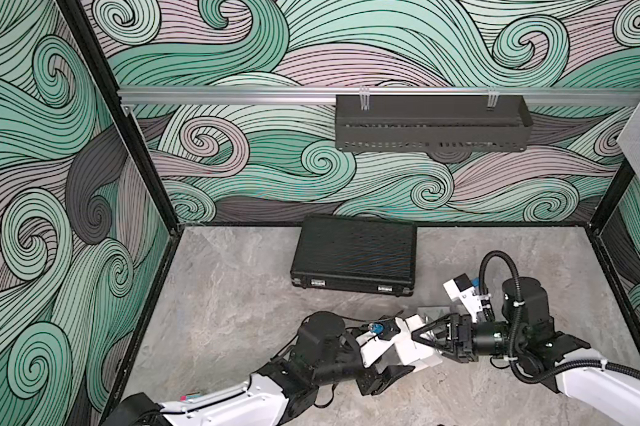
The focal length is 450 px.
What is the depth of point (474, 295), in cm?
78.6
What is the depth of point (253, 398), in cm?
57.4
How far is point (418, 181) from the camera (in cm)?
118.1
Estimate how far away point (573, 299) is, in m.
1.085
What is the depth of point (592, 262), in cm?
116.5
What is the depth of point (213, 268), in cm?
113.4
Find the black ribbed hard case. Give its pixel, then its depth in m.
(350, 261), 1.125 m
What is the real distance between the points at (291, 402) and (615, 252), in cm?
99.6
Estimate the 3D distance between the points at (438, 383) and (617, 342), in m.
0.426
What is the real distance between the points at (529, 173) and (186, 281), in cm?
91.8
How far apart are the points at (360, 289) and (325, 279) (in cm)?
9.0
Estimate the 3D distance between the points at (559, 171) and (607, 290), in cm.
32.9
